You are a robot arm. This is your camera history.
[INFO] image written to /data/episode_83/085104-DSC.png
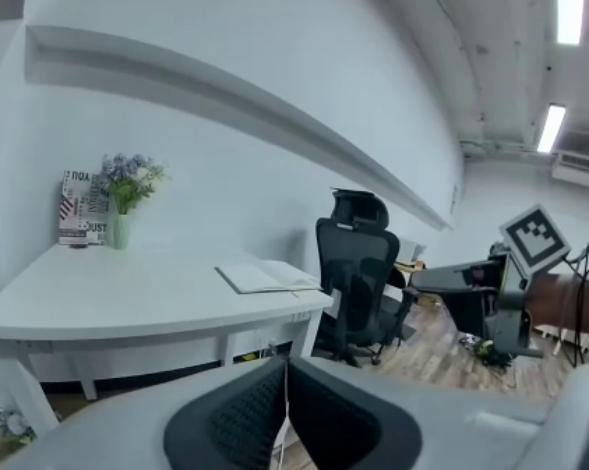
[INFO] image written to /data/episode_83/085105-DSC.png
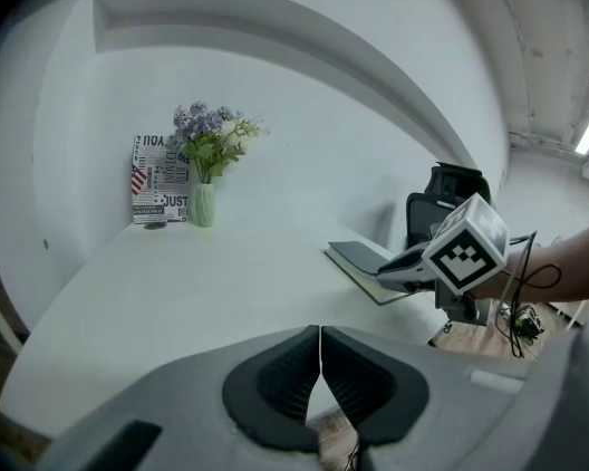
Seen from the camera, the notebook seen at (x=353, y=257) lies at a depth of 0.414 m.
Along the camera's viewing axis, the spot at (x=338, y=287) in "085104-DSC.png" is 1.117 m out.
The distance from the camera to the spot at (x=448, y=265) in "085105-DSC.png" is 0.132 m.
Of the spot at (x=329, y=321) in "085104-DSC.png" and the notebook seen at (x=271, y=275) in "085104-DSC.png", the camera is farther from the spot at (x=329, y=321) in "085104-DSC.png".
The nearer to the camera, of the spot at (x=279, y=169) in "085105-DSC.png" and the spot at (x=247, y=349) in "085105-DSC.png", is the spot at (x=247, y=349) in "085105-DSC.png".
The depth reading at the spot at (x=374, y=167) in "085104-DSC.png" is 1.542 m.
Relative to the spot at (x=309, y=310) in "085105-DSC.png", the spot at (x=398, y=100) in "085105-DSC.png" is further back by 0.420 m.
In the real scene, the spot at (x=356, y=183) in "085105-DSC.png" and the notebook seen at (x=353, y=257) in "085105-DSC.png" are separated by 0.476 m, point to point.
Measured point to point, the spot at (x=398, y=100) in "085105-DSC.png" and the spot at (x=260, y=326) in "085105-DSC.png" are 1.116 m apart.
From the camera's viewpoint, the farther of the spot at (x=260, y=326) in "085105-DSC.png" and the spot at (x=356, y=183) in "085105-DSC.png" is the spot at (x=356, y=183) in "085105-DSC.png".
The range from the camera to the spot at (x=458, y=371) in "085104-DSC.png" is 1.369 m.
